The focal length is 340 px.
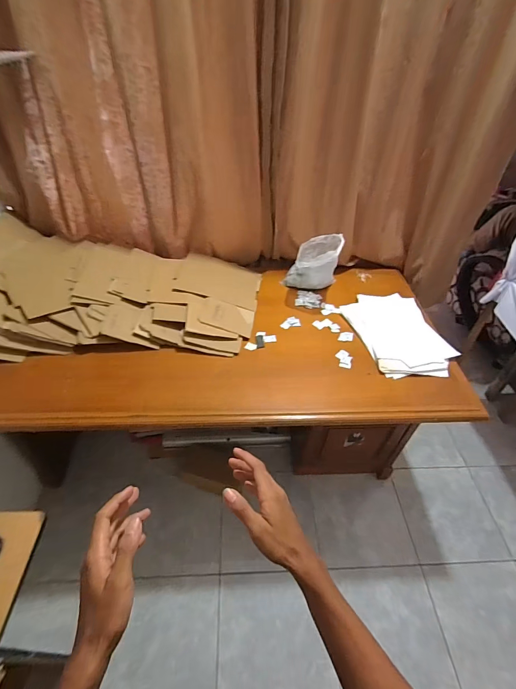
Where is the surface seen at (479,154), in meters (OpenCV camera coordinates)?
(0.714, -0.612, 1.099)

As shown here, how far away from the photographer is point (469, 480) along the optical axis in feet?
5.25

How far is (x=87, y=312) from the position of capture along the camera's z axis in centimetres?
110.6

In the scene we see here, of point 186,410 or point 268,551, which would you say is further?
point 186,410

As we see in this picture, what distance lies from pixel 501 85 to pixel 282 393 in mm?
1092

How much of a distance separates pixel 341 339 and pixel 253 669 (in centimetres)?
111.8

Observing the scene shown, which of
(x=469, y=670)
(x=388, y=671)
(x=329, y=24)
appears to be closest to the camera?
(x=388, y=671)

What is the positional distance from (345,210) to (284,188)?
24.1cm

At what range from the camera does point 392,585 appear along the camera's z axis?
128.3cm

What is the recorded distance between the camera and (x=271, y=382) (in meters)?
1.07

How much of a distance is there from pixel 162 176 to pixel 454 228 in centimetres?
108.4

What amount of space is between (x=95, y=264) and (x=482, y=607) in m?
1.88

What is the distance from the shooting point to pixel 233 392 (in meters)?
1.04

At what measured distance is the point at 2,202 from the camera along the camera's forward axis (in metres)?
1.24

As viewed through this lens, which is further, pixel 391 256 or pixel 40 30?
pixel 391 256

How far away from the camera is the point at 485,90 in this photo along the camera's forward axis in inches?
38.94

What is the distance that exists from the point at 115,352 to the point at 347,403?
0.74 metres

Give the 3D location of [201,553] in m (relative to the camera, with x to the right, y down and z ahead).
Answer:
(-0.221, 0.818, 1.335)

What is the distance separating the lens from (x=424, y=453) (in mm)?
1736

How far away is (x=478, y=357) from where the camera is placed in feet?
6.89

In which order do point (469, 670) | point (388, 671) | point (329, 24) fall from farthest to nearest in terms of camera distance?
point (469, 670) > point (329, 24) > point (388, 671)

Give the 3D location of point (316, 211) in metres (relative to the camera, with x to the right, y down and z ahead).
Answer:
(0.221, -0.500, 1.279)

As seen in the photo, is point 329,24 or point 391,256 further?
point 391,256
